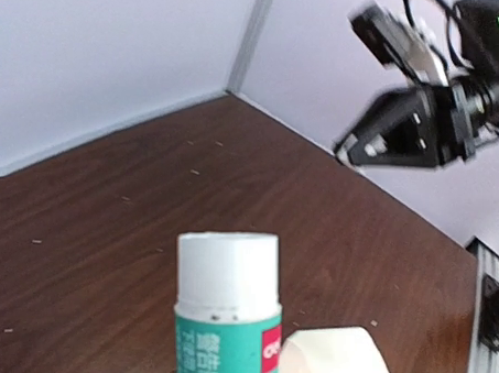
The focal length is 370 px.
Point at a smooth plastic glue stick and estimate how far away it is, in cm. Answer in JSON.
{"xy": [227, 308], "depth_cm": 6.6}
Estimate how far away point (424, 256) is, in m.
0.617
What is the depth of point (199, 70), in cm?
78.8
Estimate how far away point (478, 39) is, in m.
0.249
